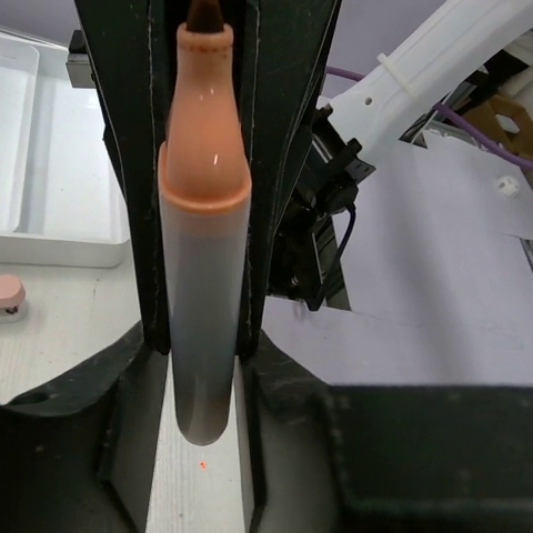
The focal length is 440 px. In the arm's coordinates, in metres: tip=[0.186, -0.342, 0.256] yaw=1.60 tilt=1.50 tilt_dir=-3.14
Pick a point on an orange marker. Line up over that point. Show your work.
Orange marker: at (204, 172)
Where the gripper would land: (106, 461)
Offset right in the picture ≈ -0.025 m, ignoring height (the point only appears right of the landing spot because of the viewpoint)
Offset up in the picture ≈ -0.025 m, ignoring height (the point only appears above the landing spot because of the viewpoint)
Picture right, in the arm's axes = (cos(yaw), sin(yaw)) = (cos(1.60), sin(1.60)) = (-0.029, 1.000)
Picture up, in the arm's axes = (-sin(yaw), cos(yaw)) = (-1.000, -0.029)
Move = offset right × picture right + offset up × picture up = -0.025 × (-0.029, 1.000) + (-0.025) × (-1.000, -0.029) = (0.026, -0.024) m
New position = tip + move = (0.186, -0.342) + (0.026, -0.024) = (0.212, -0.366) m
Length of the move = √(0.026² + (-0.024)²) = 0.035 m
Already lined up (within 0.02 m)? 0.035 ≥ 0.02, so no
